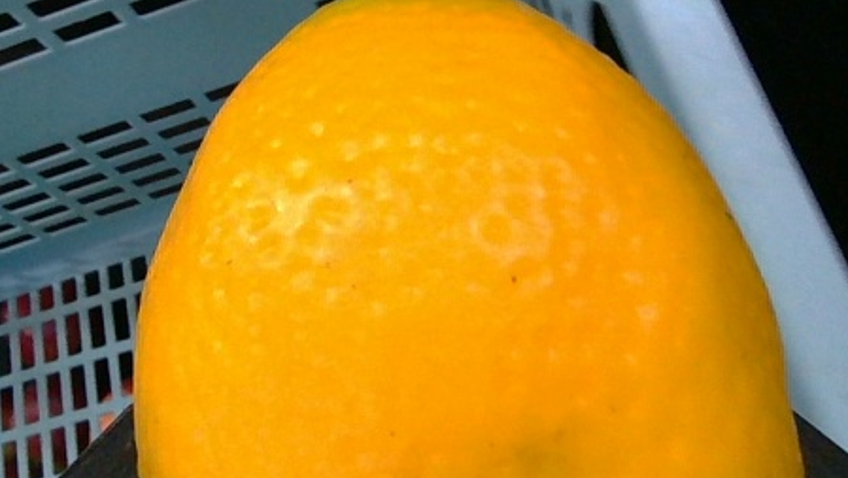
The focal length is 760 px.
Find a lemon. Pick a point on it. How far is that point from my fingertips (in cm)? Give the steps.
Where the fingertips would meet: pixel (450, 359), depth ~ 10.0 cm
Lemon: pixel (467, 297), depth ~ 5.9 cm
Forward = object depth - fingertip depth = 5.9 - 10.0 = -4.1 cm
Right of the fingertips ~ -0.2 cm
Down from the fingertips ~ -1.4 cm
Distance = sqrt(forward**2 + right**2 + down**2) = sqrt((-4.1)**2 + (-0.2)**2 + (-1.4)**2) = 4.3 cm
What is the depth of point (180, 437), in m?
0.07
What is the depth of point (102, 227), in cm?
38.0
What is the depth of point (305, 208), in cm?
6.3
